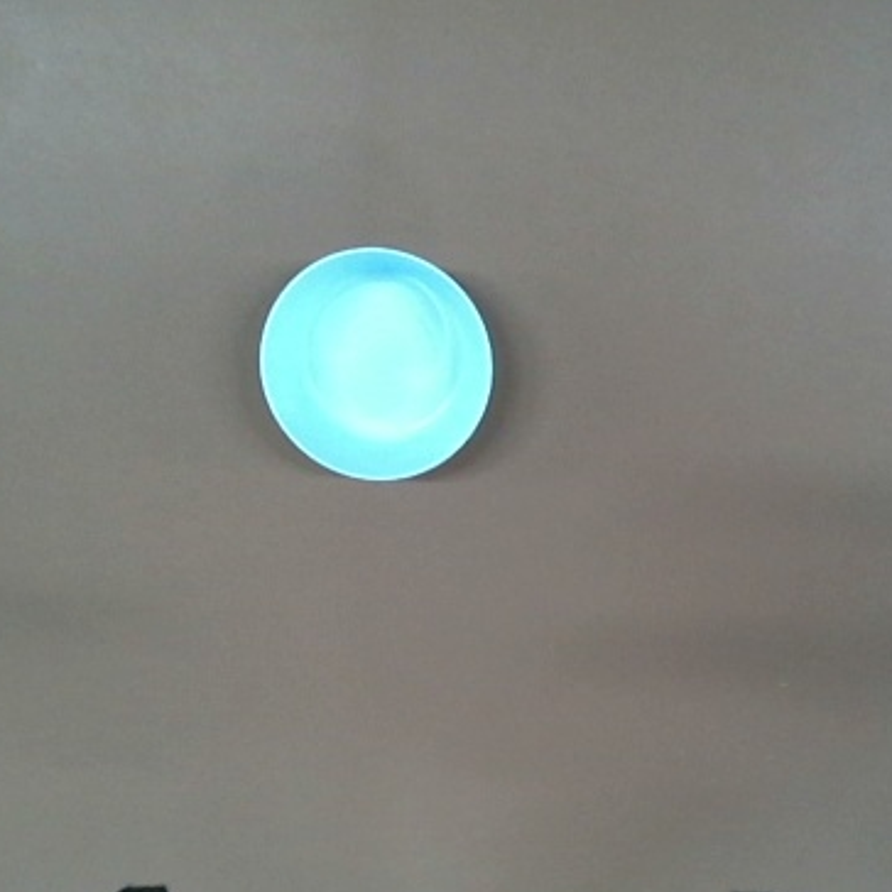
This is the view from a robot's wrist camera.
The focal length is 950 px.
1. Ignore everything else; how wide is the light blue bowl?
4.7 inches
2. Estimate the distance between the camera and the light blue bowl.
20.9 inches
